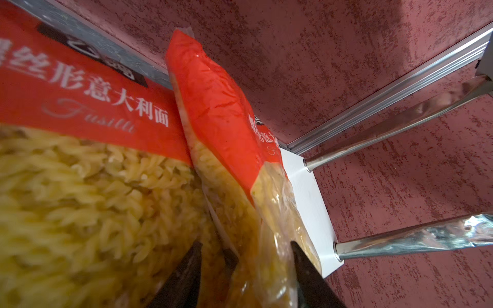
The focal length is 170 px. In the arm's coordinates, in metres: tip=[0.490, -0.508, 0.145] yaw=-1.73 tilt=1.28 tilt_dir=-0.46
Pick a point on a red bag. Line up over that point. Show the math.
Red bag: pixel (226, 111)
Spot straight below the gripper: (243, 253)
Offset right in the image ≈ -0.033 m
Offset up in the image ≈ 0.067 m
Image right, in the arm's axes = (cos(yaw), sin(yaw)) = (cos(-1.73), sin(-1.73)) = (-0.159, -0.987)
Image up, in the arm's axes = (-sin(yaw), cos(yaw)) = (0.987, -0.159)
Move = offset right · image right + offset up · image up = -0.033 · (-0.159, -0.987) + 0.067 · (0.987, -0.159) = (0.071, 0.022) m
Goal = tip + move = (0.490, -0.508) + (0.071, 0.022) = (0.561, -0.486) m
Length of the move = √(0.071² + 0.022²) = 0.074 m
Already lined up (within 0.02 m)? 0.074 ≥ 0.02, so no
